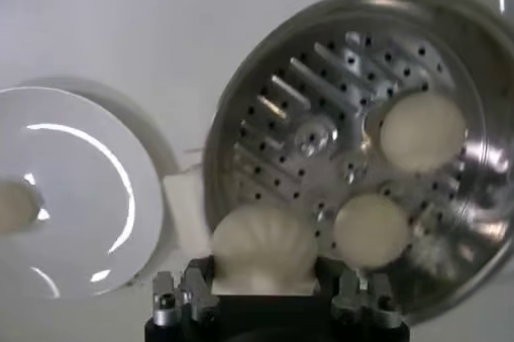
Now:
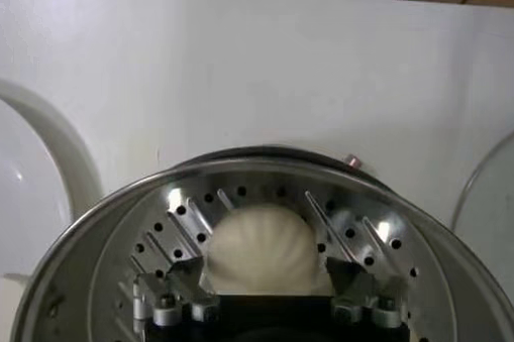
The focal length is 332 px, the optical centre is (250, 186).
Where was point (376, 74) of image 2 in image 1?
out of view
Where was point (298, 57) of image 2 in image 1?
out of view
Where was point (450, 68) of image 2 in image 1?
out of view
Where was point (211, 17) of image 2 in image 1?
out of view
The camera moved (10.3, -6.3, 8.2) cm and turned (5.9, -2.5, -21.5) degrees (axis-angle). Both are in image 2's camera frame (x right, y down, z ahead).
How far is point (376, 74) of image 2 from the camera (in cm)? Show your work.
In image 1: out of view, so can't triangulate
Estimated depth ≈ 34.8 cm
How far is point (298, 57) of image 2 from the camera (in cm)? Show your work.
In image 1: out of view, so can't triangulate
Estimated depth ≈ 35.3 cm
